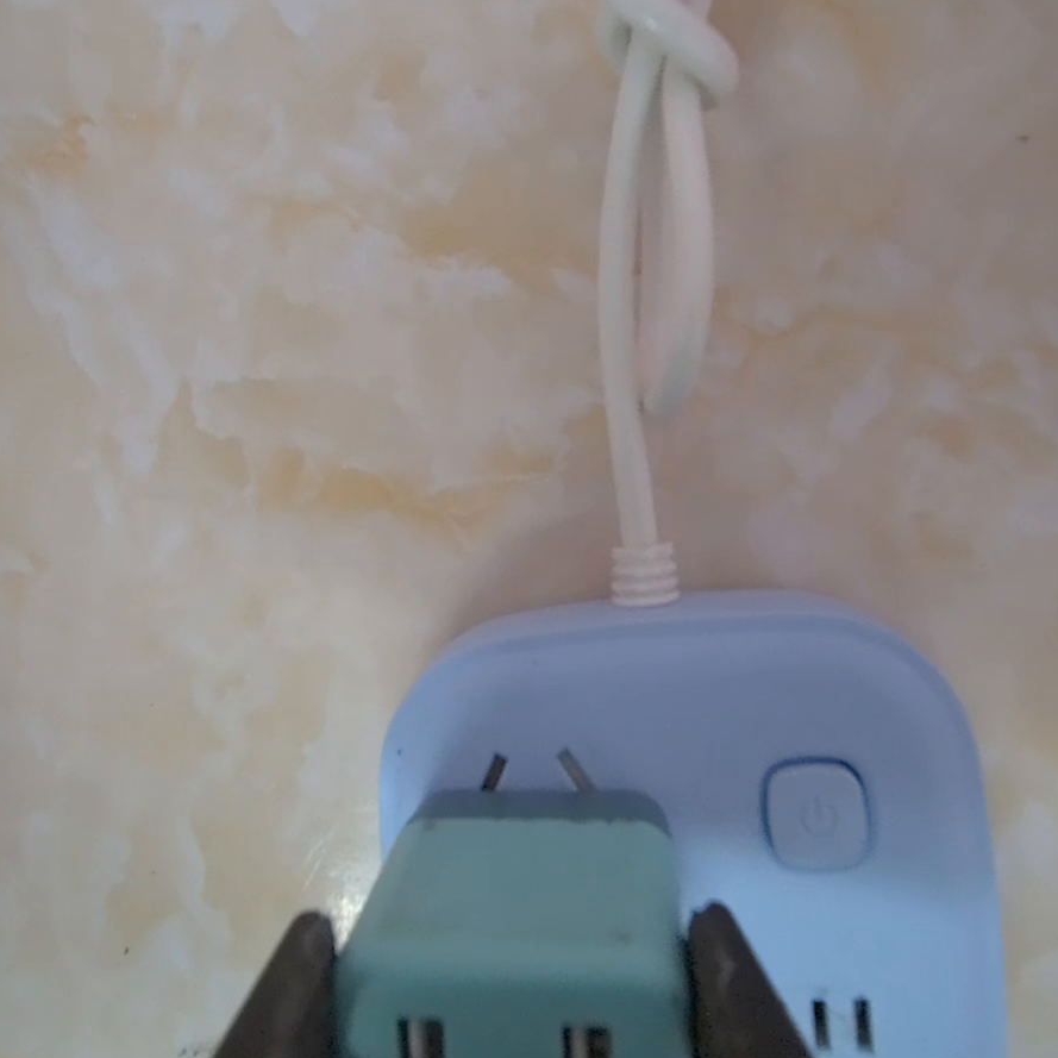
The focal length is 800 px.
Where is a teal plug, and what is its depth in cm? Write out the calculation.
Position in the image: (514, 1025)
Edges: (336, 994), (688, 994)
Span in pixels = 688 - 336 = 352 px
Real span ≈ 3.7 cm
Distance from the camera = focal length × real span / span in pixels = 800 × 3.7 / 352 = 8.4 cm
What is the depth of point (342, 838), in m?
0.168
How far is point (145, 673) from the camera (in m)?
0.173
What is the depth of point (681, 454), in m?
0.155
